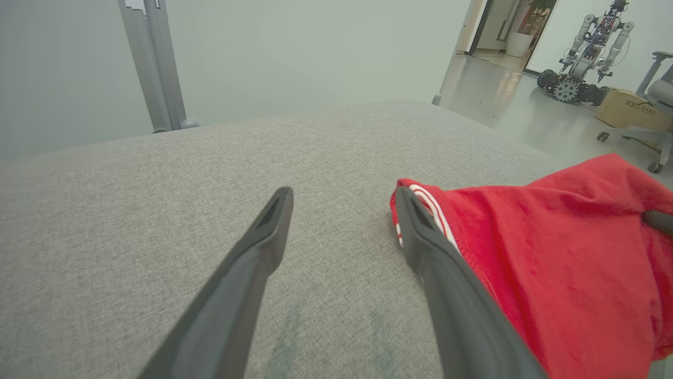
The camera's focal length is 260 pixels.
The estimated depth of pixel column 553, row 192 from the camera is 21.1cm.
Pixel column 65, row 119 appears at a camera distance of 45.0cm.
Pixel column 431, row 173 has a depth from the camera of 29.4cm.
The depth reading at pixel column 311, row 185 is 23.9cm.
